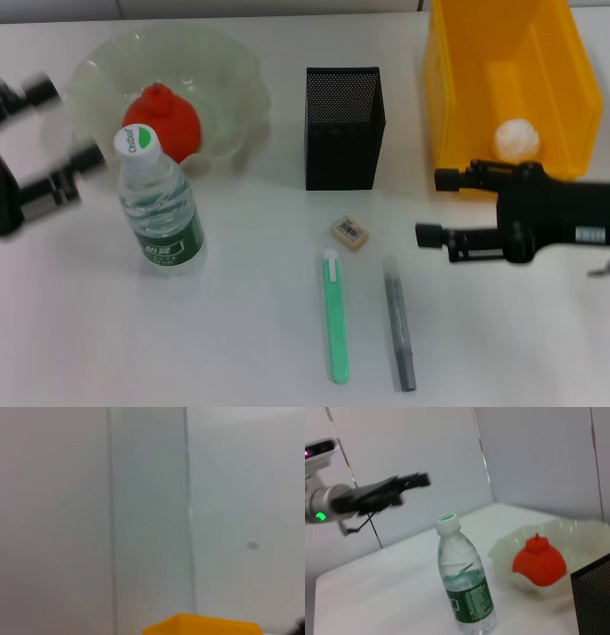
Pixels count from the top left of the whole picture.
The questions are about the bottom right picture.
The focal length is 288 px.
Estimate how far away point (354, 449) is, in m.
0.762
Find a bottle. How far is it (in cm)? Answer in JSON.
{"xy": [465, 583], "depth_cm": 37.6}
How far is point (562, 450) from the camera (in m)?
0.658
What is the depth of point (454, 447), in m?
0.877
